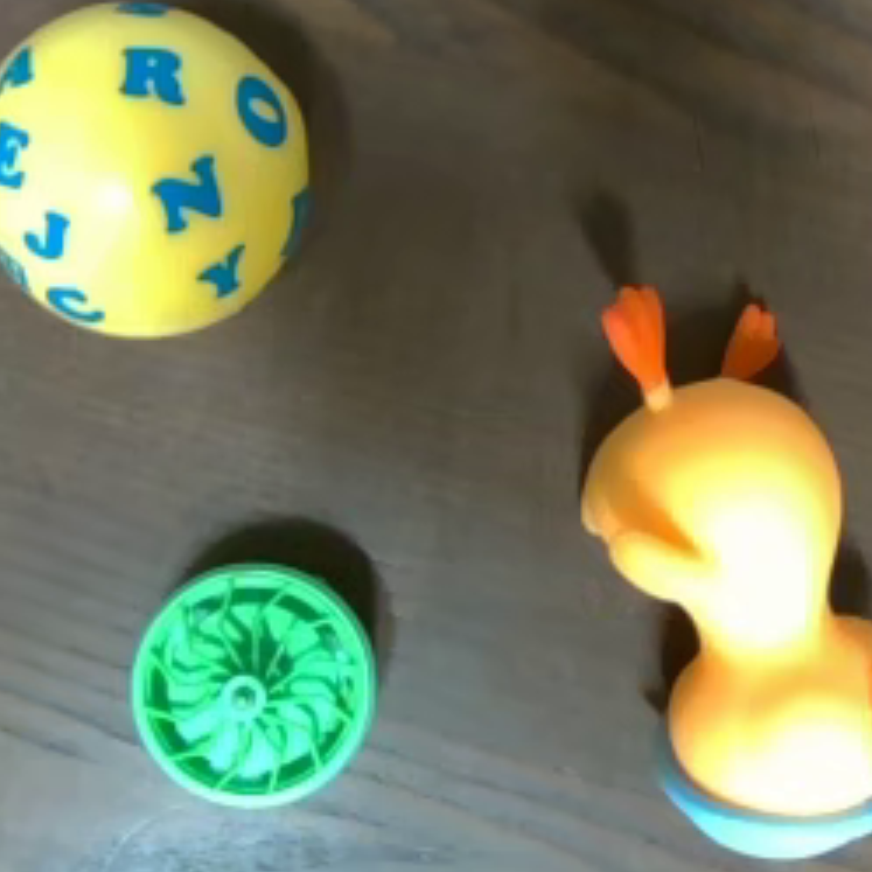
To centre the green disc toy, which direction would be productive to pan, left or right? left
Of the two sideways gaps around the yellow ball, is the gap to the left border the smaller one? yes
Suppose the photo is turned upside down. Does the yellow ball end up nearer the bottom than the green disc toy? yes
